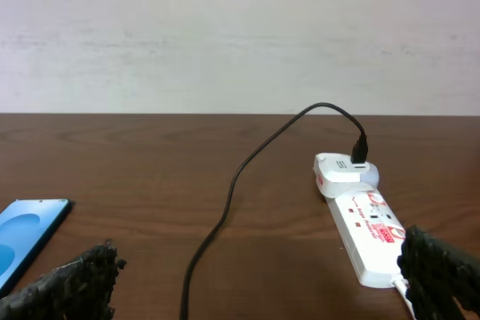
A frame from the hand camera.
(1) How big is the sideways gap from the hand to the phone, and which way, in metres?
Solution: 0.251m to the left
